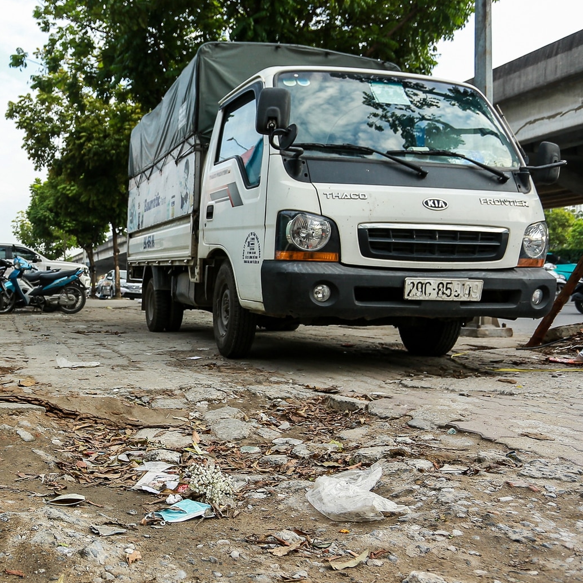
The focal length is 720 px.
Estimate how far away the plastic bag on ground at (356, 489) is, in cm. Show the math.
Edges: (306, 493), (406, 510)
Physical span ≈ 33.0 cm
Span in the image = sqrt((406 - 306)^2 + (510 - 493)^2) = 101 px
Depth = focal length * physical span / span in the image = 720 * 33.0 / 101 = 235.2 cm
